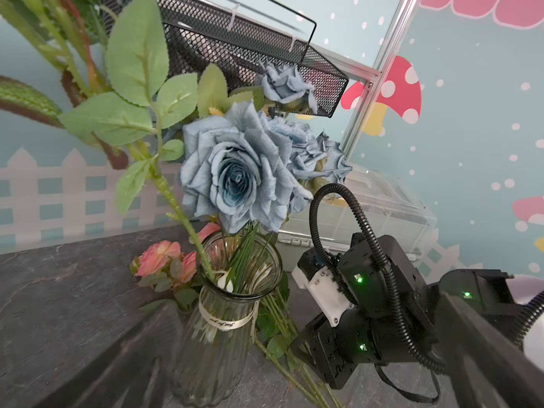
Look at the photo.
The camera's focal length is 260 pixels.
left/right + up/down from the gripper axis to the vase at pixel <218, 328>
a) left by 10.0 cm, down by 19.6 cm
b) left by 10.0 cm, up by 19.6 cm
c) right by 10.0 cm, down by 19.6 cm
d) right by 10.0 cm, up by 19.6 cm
a
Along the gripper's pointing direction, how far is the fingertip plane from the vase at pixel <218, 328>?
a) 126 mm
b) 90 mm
a
